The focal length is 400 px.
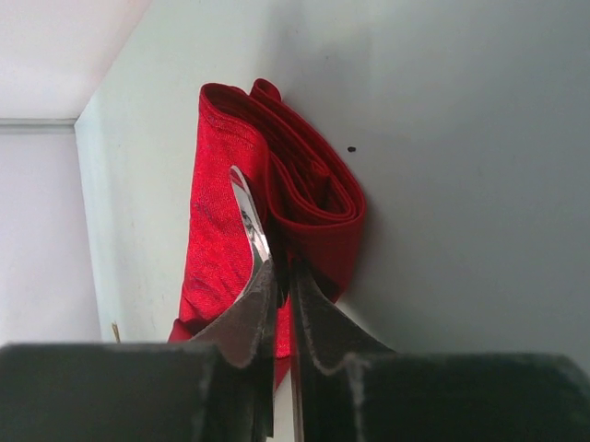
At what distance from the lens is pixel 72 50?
0.403 meters

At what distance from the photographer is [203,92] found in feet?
0.456

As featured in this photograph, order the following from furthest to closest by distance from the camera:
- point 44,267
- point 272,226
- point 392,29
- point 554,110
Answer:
point 44,267
point 272,226
point 392,29
point 554,110

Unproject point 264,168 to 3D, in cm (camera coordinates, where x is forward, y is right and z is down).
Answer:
(13.0, -1.0, -1.7)

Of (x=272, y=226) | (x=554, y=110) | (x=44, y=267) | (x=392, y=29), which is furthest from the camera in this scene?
(x=44, y=267)

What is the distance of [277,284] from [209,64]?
0.147m

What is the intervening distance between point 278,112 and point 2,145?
94.2 centimetres

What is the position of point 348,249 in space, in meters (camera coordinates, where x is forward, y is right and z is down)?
(0.127, 0.017, 0.009)

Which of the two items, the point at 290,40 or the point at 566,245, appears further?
the point at 290,40

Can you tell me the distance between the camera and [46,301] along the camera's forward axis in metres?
0.914

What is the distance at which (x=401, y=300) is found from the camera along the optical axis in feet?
0.388

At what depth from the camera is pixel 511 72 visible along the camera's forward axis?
0.277 feet

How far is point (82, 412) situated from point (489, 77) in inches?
3.76

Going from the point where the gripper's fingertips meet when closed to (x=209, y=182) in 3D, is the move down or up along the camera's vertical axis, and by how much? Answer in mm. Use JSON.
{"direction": "up", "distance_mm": 32}

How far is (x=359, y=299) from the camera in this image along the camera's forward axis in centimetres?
13.4

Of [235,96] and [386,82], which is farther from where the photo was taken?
[235,96]

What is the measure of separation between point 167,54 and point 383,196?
21.7 cm

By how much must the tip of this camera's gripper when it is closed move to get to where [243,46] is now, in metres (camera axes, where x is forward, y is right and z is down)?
(0.030, -0.019, -0.096)

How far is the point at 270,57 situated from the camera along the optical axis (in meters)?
0.162

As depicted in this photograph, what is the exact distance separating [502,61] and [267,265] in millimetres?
86

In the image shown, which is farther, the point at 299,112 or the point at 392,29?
the point at 299,112

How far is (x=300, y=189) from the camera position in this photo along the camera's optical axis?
13.5 cm

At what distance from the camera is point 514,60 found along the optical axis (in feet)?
0.273

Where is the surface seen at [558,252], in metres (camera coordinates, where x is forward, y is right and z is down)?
(0.081, 0.053, 0.006)

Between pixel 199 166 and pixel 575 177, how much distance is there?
12.5 cm

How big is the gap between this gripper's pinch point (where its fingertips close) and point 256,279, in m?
0.029

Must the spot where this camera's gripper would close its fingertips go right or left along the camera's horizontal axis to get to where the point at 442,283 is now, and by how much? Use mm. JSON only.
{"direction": "right", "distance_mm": 43}
